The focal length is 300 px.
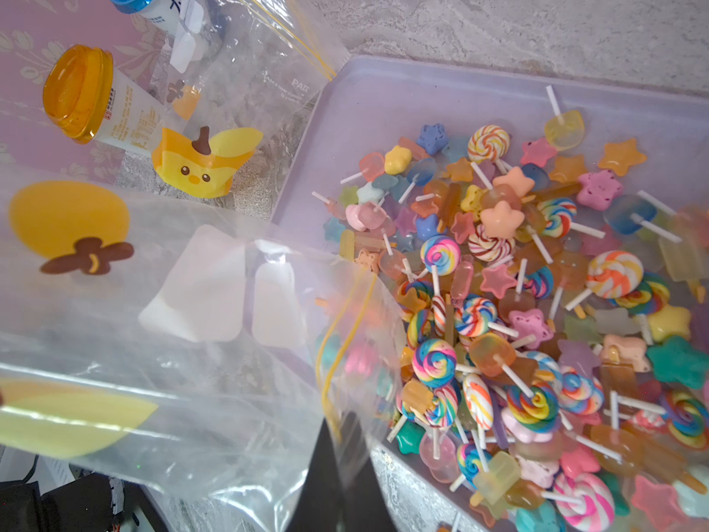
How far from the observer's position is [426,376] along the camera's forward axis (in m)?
0.19

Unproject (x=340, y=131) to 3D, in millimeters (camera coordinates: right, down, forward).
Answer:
(-14, -119, 282)

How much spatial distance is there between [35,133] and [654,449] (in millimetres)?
702

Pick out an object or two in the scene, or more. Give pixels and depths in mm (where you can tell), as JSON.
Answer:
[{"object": "bag", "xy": [140, 322]}, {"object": "tray", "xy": [416, 101], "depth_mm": 256}]

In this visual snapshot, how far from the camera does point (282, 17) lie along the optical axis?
23.5cm

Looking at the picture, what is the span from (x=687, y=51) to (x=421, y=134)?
6.33 inches

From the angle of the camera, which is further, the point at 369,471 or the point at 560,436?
the point at 560,436

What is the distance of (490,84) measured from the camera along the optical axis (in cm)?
23.2

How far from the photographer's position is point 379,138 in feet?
0.87

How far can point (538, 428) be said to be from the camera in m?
0.16

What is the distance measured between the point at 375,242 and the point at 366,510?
0.640 feet

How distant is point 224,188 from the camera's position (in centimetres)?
30.4

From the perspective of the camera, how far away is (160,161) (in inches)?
10.55

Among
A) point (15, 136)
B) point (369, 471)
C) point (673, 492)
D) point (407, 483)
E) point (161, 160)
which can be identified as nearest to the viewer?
point (369, 471)

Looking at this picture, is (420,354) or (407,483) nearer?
(420,354)

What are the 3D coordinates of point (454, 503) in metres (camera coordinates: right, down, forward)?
(0.066, 0.147, 0.206)

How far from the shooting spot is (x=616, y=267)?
17.7 centimetres

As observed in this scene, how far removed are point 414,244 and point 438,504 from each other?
17.7cm
